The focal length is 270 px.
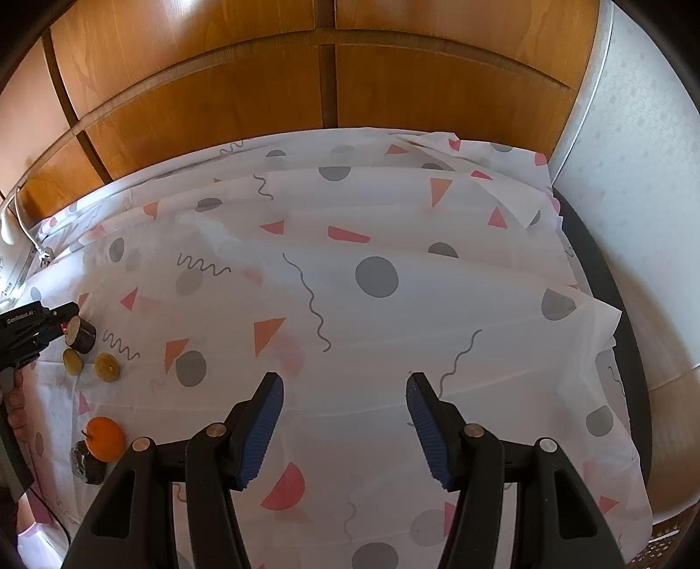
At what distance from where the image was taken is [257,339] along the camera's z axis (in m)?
0.20

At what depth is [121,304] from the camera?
214mm

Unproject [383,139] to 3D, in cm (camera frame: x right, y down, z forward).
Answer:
(5.0, -21.1, 29.5)

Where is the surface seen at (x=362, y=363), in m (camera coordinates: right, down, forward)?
(0.012, 0.041, 0.185)

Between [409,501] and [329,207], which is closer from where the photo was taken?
[409,501]

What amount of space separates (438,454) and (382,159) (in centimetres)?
31.5

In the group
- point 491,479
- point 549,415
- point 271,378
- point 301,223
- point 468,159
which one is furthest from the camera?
point 468,159

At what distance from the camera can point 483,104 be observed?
0.26 metres

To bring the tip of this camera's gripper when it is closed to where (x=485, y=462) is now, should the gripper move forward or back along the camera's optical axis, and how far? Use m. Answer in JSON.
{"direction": "back", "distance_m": 0.071}

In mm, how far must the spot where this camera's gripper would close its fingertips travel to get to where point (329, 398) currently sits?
54

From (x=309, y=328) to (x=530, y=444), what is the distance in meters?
0.20

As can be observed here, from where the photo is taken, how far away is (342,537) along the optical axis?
0.420 ft

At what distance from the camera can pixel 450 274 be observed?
170 mm

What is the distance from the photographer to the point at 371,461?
0.15 metres

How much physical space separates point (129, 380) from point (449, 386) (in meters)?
0.27

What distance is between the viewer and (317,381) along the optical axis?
0.18 metres

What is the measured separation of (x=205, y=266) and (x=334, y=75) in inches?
10.53

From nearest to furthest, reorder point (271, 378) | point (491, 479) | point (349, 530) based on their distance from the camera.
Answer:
1. point (491, 479)
2. point (271, 378)
3. point (349, 530)

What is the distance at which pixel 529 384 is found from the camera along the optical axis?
0.17 meters

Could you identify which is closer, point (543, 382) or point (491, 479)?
point (491, 479)

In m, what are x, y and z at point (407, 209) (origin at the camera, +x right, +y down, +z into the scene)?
(0.062, -0.093, 0.245)

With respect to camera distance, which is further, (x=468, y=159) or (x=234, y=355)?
(x=468, y=159)

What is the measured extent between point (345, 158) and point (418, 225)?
0.13m

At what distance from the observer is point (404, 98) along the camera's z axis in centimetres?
26.4

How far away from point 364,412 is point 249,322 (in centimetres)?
11.1

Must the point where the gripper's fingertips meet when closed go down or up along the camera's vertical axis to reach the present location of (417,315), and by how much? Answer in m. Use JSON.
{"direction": "up", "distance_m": 0.029}

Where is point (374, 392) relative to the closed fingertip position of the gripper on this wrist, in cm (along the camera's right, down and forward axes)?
(1.9, 2.3, 4.6)
